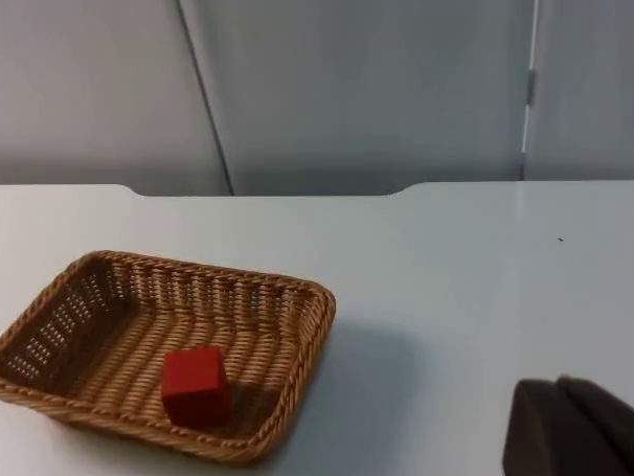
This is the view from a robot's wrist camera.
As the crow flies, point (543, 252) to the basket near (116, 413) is 48.1 cm.
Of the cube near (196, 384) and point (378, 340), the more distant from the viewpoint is point (378, 340).
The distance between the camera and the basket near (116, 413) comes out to 53.2 cm.
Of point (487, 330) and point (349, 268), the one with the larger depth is point (349, 268).
